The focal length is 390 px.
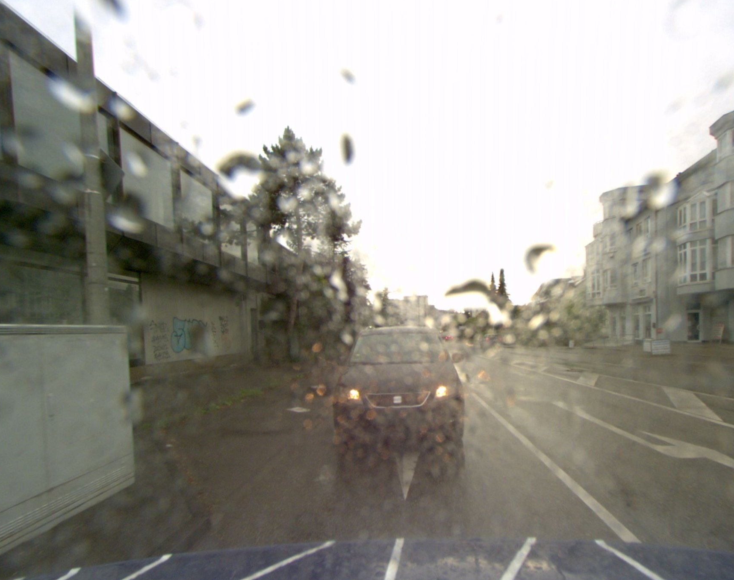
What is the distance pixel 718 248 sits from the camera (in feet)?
75.4

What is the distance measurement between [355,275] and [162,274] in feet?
66.1

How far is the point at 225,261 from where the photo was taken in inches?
620

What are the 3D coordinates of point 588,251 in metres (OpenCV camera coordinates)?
(20.02, -3.43, 34.19)

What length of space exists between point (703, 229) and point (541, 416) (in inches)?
873

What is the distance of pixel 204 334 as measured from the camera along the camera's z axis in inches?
643

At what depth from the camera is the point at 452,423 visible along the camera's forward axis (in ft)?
15.7

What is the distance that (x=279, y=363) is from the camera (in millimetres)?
18830

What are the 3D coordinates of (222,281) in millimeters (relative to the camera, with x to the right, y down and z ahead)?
(-5569, -217, 16046)

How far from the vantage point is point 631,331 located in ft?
93.5

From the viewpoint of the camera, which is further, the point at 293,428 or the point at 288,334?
the point at 288,334

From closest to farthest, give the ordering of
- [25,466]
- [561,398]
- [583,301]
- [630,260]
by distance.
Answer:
[25,466] → [561,398] → [630,260] → [583,301]

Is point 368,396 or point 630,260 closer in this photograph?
point 368,396

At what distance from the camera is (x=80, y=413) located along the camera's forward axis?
131 inches

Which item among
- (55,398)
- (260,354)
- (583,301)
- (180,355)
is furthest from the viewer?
(583,301)

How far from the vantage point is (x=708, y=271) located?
68.2ft

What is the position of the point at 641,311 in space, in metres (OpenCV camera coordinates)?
(20.03, 1.57, 26.64)

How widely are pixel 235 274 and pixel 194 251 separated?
2.84m

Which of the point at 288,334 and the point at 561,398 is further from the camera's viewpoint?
the point at 288,334

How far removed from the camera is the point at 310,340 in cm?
2508

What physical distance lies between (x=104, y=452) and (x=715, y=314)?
3087 centimetres

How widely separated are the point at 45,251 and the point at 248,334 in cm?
1133

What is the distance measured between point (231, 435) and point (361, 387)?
2946 millimetres
